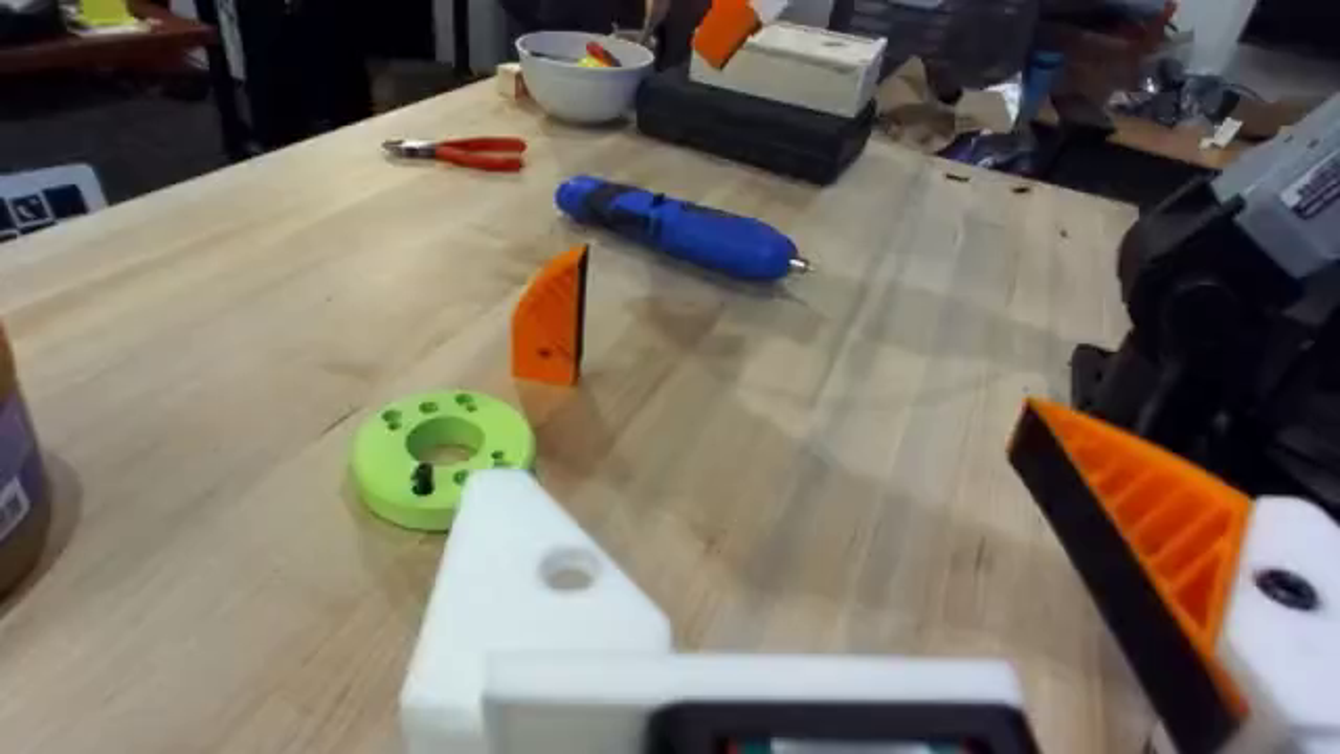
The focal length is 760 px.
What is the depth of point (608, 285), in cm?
57.3
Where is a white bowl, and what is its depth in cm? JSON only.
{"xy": [583, 74], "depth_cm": 79.6}
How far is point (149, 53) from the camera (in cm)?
133.5
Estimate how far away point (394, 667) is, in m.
0.305
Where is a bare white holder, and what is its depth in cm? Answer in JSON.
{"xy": [526, 610], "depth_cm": 12.4}
